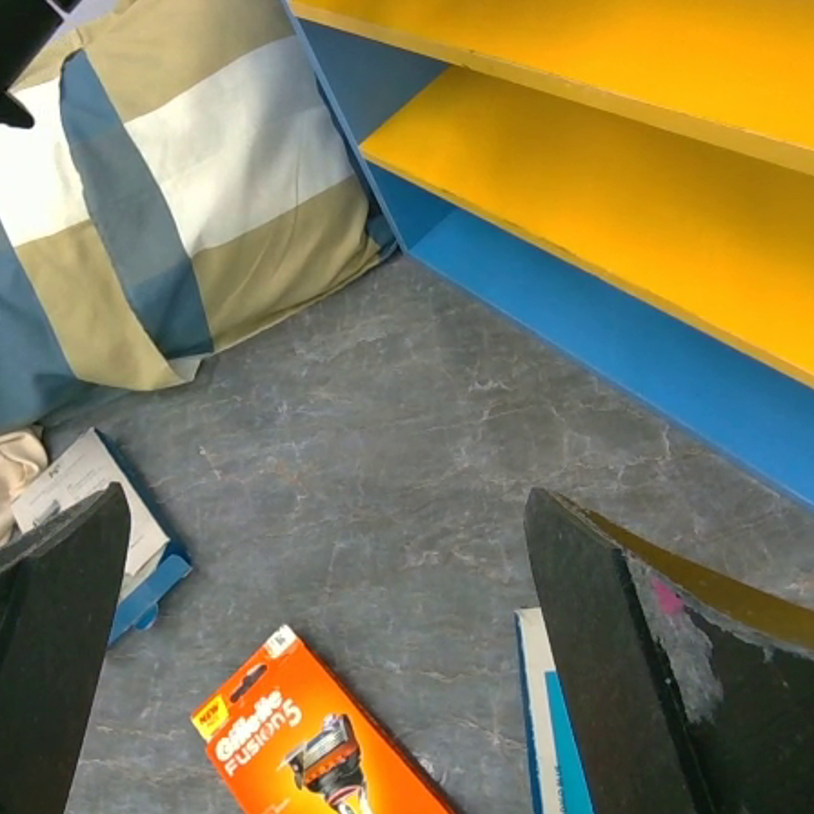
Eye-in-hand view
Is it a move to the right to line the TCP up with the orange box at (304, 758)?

No.

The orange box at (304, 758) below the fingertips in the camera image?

Yes.

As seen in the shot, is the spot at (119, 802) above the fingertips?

No.

